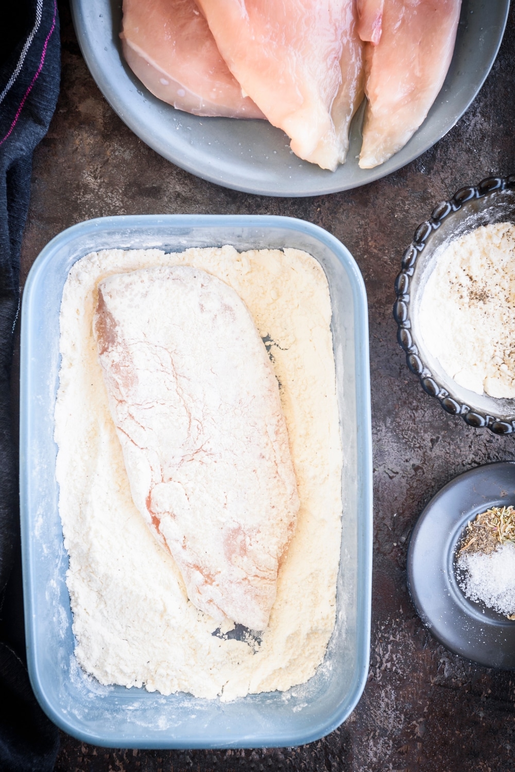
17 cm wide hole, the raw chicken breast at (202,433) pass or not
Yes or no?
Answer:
yes
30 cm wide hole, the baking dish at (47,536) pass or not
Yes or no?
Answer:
yes
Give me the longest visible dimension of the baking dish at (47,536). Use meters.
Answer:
0.257 m
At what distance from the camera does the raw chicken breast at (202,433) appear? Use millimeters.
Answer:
316 mm
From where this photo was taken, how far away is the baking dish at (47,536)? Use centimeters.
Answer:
31.6 cm
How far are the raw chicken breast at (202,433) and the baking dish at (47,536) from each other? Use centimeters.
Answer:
9.1 cm
